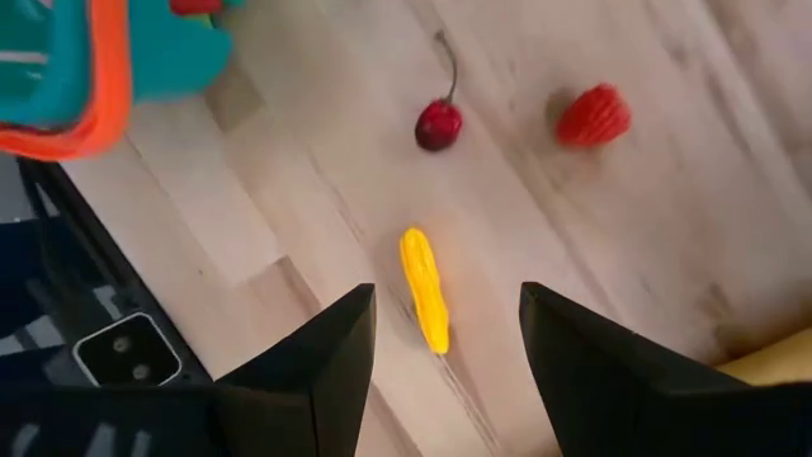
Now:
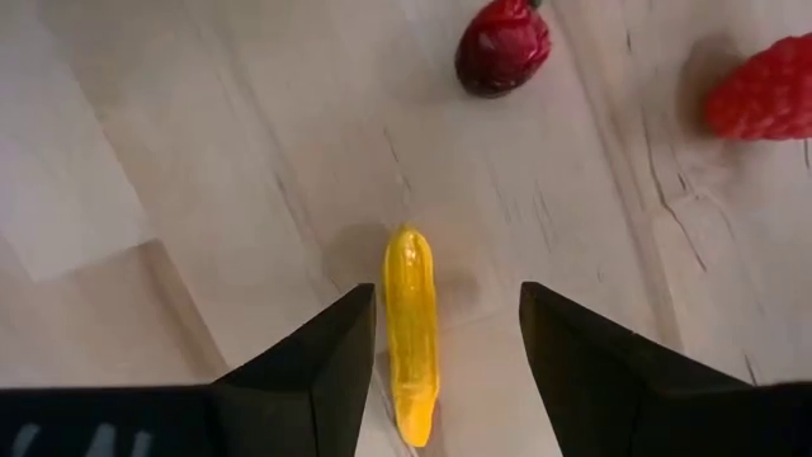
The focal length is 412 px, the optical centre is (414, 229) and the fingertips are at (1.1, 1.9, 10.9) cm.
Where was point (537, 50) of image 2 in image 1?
[457, 124]
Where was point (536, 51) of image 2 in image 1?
[456, 125]
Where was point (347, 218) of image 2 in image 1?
[380, 230]
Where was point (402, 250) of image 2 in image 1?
[408, 244]
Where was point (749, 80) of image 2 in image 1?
[578, 116]
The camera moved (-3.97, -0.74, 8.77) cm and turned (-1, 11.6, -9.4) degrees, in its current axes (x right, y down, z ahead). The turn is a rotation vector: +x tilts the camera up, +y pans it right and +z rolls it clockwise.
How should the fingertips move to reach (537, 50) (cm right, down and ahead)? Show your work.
Match in image 1: (457, 124)
Lens distortion: small
Without the rotation = (457, 124) rotated by (1, -11.6, 9.4) degrees = (391, 118)
Shift in x = 391 - 537 = -146 px
Pixels from centre = 391 - 414 = -23 px
Depth = (focal length * move right - pixels from centre * move ahead) / shift = (412 * (-3.97) - (-23) * 8.77) / (-146) = (-1635.64 - (-201.71)) / (-146) = -1433.93 / (-146) = 9.8 cm
Right of the camera = (x - centre x) * depth / focal length = (537 - 414) * 9.8 / 412 = 2.9 cm
Down from the camera = (y - centre y) * depth / focal length = (50 - 229) * 9.8 / 412 = -4.3 cm
From the fingertips = (right, down, depth) - fingertips = (2.9, -4.3, 9.8) - (1.1, 1.9, 10.9) = (1.8, -6.2, -1.1) cm
Between the fingers? no
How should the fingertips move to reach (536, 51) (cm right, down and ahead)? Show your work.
Match in image 1: (456, 125)
Lens distortion: small
Without the rotation = (456, 125) rotated by (1, -11.6, 9.4) degrees = (390, 119)
Shift in x = 390 - 536 = -146 px
Pixels from centre = 390 - 414 = -24 px
Depth = (focal length * move right - pixels from centre * move ahead) / shift = (412 * (-3.97) - (-24) * 8.77) / (-146) = (-1635.64 - (-210.48)) / (-146) = -1425.16 / (-146) = 9.8 cm
Right of the camera = (x - centre x) * depth / focal length = (536 - 414) * 9.8 / 412 = 2.9 cm
Down from the camera = (y - centre y) * depth / focal length = (51 - 229) * 9.8 / 412 = -4.2 cm
From the fingertips = (right, down, depth) - fingertips = (2.9, -4.2, 9.8) - (1.1, 1.9, 10.9) = (1.8, -6.1, -1.1) cm
Between the fingers? no
